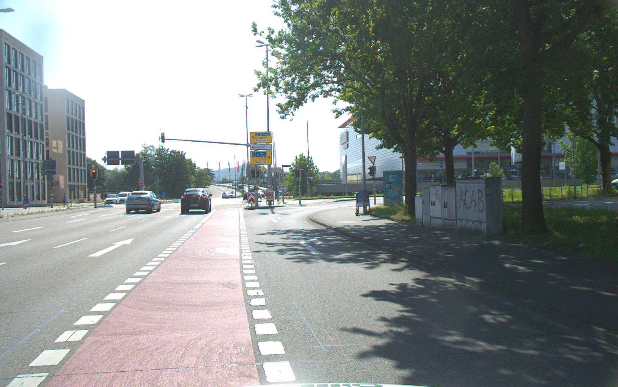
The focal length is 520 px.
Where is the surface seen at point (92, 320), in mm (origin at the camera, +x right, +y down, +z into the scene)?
(-2614, 1459, 6138)

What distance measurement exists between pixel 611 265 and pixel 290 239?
9.54 metres

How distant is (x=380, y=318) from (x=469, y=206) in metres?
10.3

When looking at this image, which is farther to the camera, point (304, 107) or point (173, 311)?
point (304, 107)

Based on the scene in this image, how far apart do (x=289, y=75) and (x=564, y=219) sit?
1329 centimetres

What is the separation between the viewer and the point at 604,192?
33456 mm

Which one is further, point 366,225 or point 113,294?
point 366,225

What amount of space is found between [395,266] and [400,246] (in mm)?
2890

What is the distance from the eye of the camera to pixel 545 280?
8.18 m

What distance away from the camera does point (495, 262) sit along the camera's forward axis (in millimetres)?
10156

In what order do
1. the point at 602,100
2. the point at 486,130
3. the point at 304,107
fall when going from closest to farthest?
the point at 602,100 → the point at 304,107 → the point at 486,130

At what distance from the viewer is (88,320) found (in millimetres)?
6137

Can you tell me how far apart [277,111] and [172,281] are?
57.3ft

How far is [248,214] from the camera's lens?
33711mm

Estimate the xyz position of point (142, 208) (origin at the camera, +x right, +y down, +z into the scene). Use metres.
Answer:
(-11.67, 1.14, 35.31)

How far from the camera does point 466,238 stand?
565 inches

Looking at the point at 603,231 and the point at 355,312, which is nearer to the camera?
the point at 355,312

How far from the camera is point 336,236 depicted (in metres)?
18.0

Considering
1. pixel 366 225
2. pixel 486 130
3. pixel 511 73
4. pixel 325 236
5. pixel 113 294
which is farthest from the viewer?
pixel 486 130

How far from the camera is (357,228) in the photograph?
66.6 feet

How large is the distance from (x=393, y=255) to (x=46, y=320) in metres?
8.14

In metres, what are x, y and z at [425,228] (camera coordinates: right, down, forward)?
(3.94, 1.29, 18.37)

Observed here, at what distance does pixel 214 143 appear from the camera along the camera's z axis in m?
46.4
